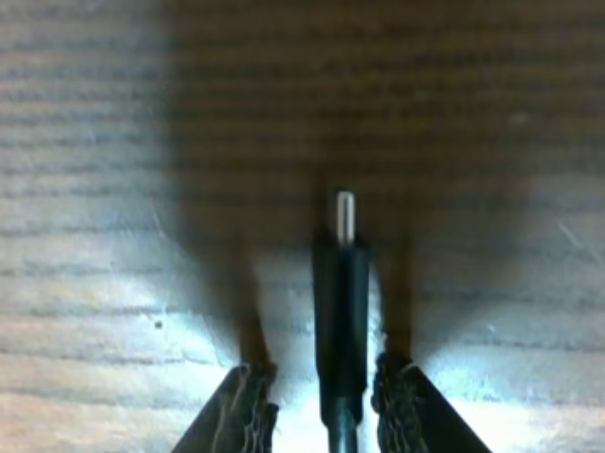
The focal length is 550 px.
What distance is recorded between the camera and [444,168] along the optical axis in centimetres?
7.8

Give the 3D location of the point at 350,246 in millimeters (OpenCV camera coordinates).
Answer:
(7, 3, 84)

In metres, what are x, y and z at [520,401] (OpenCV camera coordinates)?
(0.038, 0.030, 0.096)

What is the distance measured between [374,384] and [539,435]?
0.106ft

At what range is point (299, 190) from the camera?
0.268 ft

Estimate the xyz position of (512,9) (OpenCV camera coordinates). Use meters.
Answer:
(0.026, -0.027, 0.068)

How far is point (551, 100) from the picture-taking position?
7.2 centimetres

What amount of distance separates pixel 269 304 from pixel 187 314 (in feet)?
0.047

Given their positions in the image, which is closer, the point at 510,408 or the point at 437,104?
the point at 437,104

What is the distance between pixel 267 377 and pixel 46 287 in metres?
0.041

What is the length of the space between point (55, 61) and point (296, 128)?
0.035 meters

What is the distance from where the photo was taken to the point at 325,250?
0.084 metres

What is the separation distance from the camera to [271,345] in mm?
95

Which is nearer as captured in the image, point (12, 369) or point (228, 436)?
point (228, 436)

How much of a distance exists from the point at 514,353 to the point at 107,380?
0.237ft

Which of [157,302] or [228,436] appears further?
[157,302]

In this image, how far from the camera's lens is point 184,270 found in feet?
0.295

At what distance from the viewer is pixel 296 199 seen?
0.082 metres

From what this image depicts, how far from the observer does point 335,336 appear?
0.294 ft

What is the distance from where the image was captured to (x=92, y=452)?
0.369 feet
